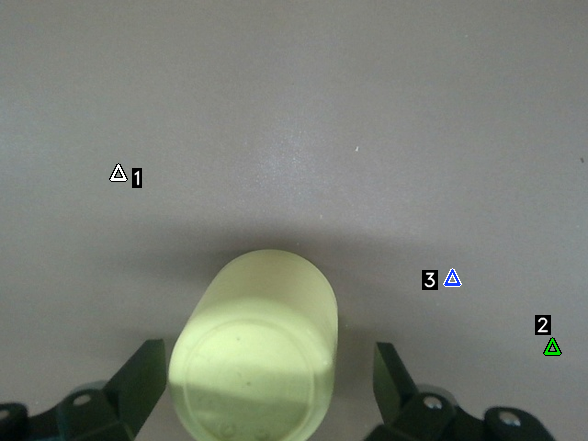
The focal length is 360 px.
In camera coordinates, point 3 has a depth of 20.0 centimeters.
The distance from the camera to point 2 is 19.9 centimeters.
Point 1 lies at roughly 20.1 centimeters from the camera.
